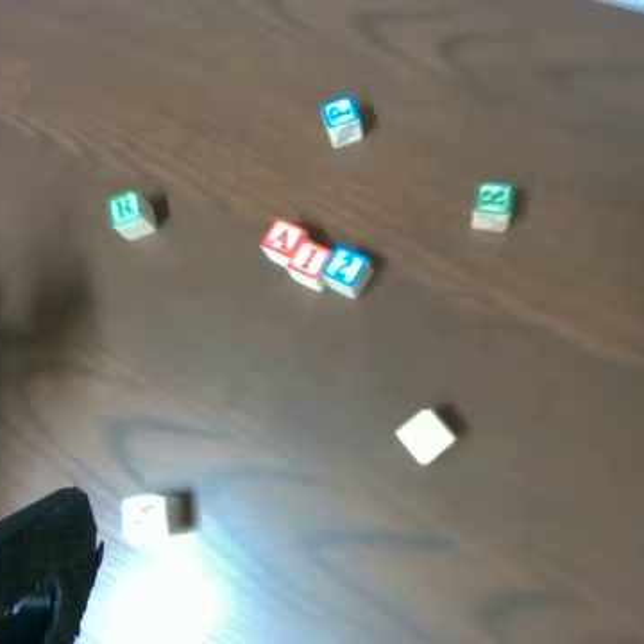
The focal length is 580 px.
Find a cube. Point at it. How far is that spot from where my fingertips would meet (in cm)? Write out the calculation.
Where the fingertips would meet: pixel (367, 532), depth ≈ 9.5 cm
Cube: pixel (347, 271), depth ≈ 48.0 cm
Forward = object depth − fingertip depth = 48.0 − 9.5 = 38.5 cm
Right of the fingertips ≈ -1.7 cm
Down from the fingertips ≈ -7.5 cm
Distance = √(forward² + right² + down²) = √(38.5² + (-1.7)² + (-7.5)²) = 39.3 cm
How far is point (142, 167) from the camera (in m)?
0.576
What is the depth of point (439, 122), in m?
0.548
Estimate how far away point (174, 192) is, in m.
0.562
